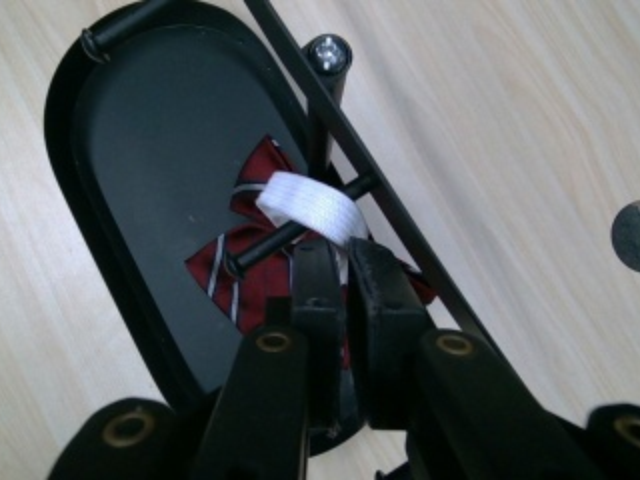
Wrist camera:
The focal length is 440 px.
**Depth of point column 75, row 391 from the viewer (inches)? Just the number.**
10.9

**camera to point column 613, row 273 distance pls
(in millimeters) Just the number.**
298

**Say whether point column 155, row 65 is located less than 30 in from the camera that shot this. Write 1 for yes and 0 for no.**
1

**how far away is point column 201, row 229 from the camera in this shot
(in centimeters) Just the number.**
28.5

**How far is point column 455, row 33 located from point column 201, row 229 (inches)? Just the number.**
8.6

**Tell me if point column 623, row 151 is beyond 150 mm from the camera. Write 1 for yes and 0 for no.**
1

